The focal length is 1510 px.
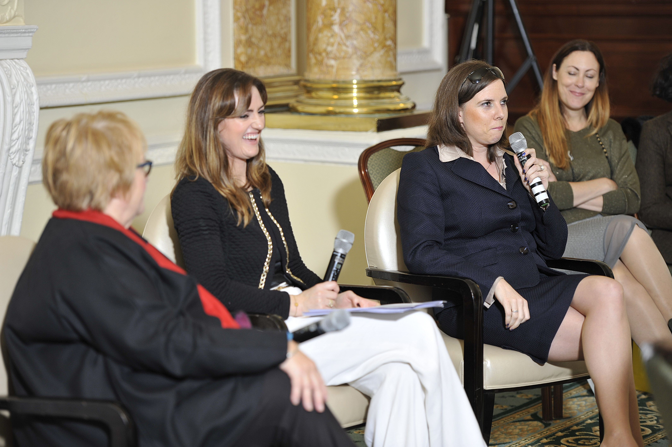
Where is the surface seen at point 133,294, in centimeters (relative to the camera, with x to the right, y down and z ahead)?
(-37, 13, 274)

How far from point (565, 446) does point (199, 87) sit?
1.88 meters

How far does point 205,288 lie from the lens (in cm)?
374

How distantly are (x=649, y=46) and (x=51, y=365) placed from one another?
7.77 metres

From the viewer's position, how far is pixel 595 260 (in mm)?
4855

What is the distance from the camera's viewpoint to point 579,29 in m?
10.5

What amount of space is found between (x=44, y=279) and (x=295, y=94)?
20.4 ft

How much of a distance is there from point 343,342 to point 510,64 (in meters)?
7.53

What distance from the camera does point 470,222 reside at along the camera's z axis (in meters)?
4.68

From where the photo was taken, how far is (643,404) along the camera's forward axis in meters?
5.77

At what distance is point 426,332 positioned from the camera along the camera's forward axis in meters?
3.75

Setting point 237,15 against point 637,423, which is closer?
point 637,423

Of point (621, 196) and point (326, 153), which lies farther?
point (326, 153)

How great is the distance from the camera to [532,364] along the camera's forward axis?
4320 mm

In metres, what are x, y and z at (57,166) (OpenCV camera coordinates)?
(-0.52, -0.11, 2.80)

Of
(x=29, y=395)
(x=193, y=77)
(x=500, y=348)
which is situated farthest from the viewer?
(x=193, y=77)

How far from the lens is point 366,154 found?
5715mm

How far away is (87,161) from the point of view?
9.15 ft

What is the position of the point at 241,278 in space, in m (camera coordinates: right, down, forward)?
(-0.26, 0.15, 4.07)

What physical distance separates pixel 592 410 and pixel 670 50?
4642mm

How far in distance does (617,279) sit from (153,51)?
2.38 m

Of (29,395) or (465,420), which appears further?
(465,420)

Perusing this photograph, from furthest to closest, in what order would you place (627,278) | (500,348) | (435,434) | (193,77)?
(193,77), (627,278), (500,348), (435,434)
